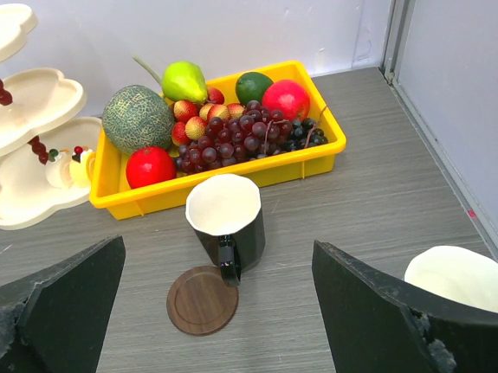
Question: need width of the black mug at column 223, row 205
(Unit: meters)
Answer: Somewhere near 0.075 m.

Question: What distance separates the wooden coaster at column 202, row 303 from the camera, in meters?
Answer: I'd say 0.412 m.

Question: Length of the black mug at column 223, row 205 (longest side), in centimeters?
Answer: My estimate is 11.7 cm.

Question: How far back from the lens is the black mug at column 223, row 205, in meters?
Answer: The depth is 0.383 m.

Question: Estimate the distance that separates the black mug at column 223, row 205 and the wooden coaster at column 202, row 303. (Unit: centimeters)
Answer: About 12.5 cm.

